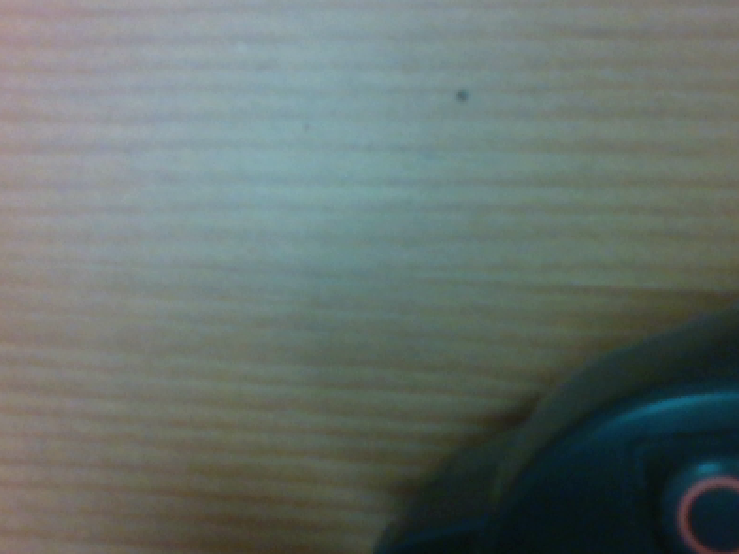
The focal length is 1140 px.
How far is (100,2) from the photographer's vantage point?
0.428 ft

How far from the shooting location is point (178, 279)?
5.29 inches

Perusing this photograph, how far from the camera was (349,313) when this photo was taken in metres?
0.133

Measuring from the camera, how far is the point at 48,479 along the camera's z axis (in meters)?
0.140

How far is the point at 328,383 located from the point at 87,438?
0.029 meters

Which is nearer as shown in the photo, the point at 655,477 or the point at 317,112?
the point at 655,477

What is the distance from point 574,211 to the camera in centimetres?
12.9

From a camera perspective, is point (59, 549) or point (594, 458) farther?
point (59, 549)

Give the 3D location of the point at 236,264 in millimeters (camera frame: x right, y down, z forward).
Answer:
(-15, -1, 133)

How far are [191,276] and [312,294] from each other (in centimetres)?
1.4

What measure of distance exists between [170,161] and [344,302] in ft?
0.083

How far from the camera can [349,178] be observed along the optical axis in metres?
0.131

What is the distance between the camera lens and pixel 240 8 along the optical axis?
0.423 feet

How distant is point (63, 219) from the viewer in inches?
5.30

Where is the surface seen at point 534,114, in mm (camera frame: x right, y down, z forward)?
(19, -18, 128)

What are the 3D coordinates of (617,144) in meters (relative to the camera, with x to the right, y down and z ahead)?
(0.028, -0.015, 0.127)

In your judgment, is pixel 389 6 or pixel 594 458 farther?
pixel 389 6

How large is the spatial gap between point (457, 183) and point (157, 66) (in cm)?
3.6

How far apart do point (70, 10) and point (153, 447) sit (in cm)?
5.1

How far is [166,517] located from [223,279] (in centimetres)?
3.0

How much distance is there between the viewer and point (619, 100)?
12.7cm
